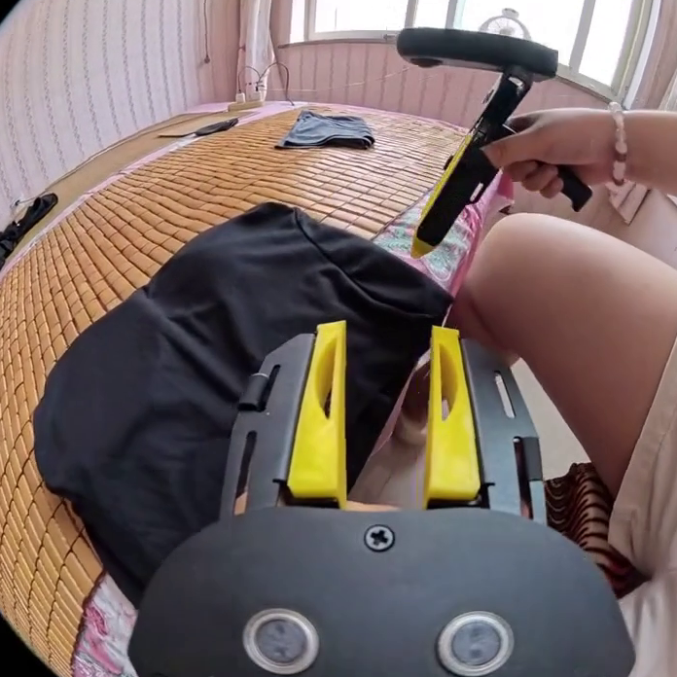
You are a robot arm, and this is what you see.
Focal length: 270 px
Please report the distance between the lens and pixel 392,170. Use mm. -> About 557mm
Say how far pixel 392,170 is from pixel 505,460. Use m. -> About 0.657m
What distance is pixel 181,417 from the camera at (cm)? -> About 23.8cm
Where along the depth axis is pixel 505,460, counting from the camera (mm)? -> About 61mm
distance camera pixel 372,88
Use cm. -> About 141.3cm
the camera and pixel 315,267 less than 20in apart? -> Yes
